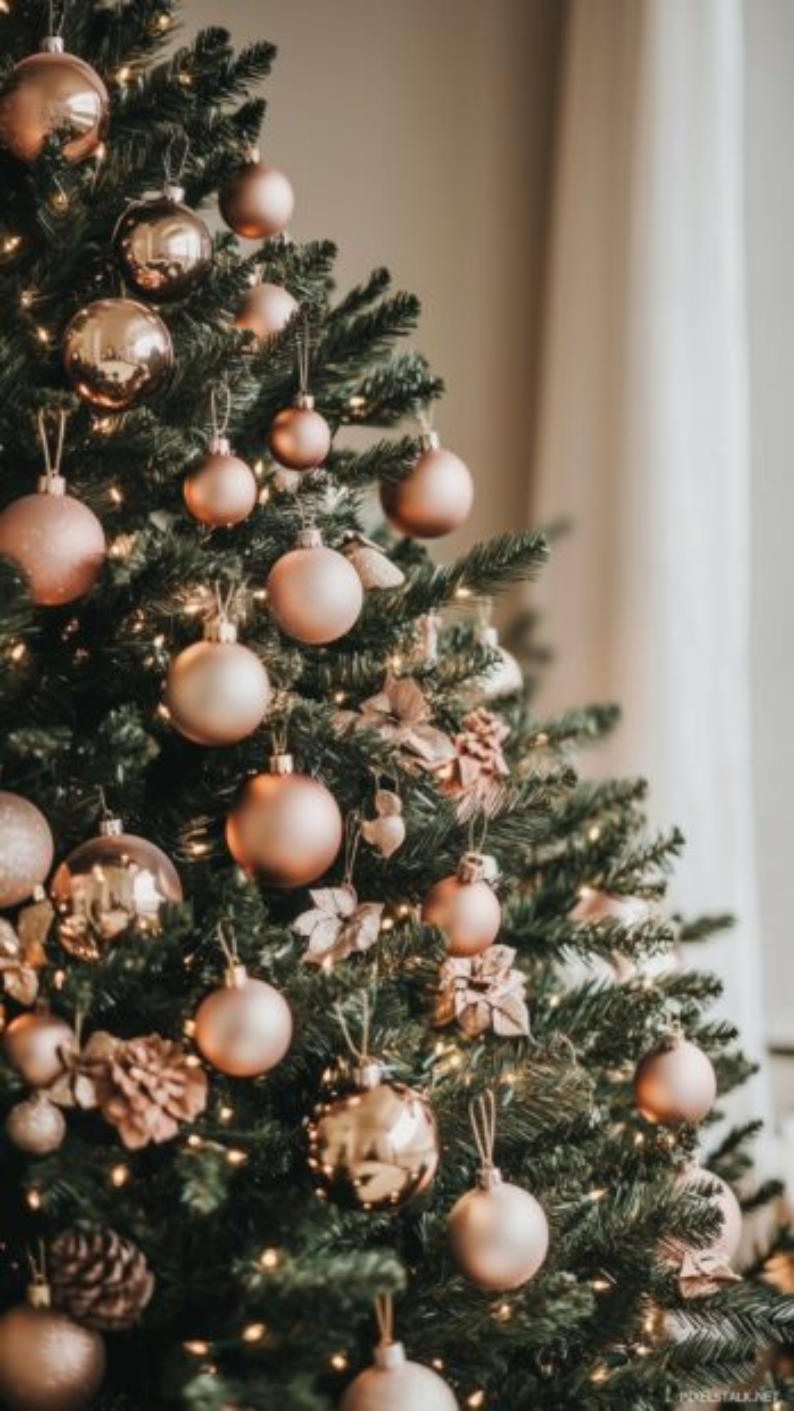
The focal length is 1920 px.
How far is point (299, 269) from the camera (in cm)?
135.0
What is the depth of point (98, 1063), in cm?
107.9
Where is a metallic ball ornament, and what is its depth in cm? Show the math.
Position in the image: (374, 1143)
Edge pixels: (349, 1207), (399, 1084)
Size in pixels = sqrt((399 - 349)^2 + (1207 - 1084)^2) = 133 px
Physical size ≈ 7.6 cm
Depth = focal length * physical size / size in pixels = 1920 * 7.6 / 133 = 109.7 cm
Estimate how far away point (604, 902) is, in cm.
146.1
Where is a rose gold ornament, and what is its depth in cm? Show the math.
Position in the image: (112, 890)
Edge pixels: (60, 938), (158, 847)
Size in pixels = sqrt((158 - 60)^2 + (938 - 847)^2) = 134 px
Physical size ≈ 7.8 cm
Depth = focal length * physical size / size in pixels = 1920 * 7.8 / 134 = 111.8 cm
